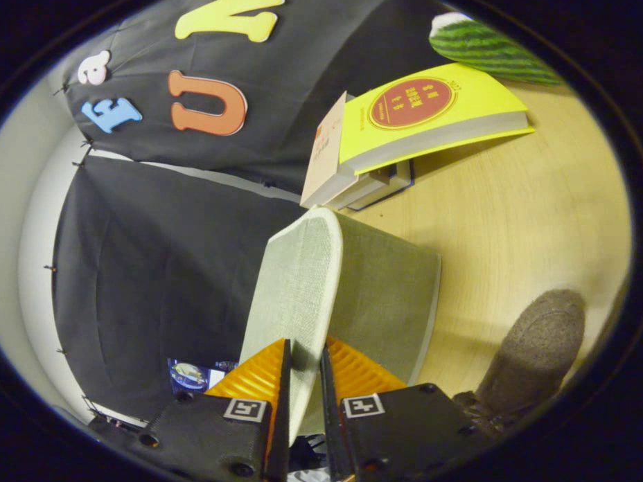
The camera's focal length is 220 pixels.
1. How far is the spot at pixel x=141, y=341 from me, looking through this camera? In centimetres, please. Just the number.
71.1
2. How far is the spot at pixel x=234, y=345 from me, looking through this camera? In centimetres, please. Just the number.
93.2
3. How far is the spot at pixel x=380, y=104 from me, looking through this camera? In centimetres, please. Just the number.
26.2
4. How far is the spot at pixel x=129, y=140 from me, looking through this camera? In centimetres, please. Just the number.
65.1
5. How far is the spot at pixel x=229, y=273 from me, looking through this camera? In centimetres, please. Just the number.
95.9
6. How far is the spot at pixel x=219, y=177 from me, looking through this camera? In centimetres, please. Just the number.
97.6
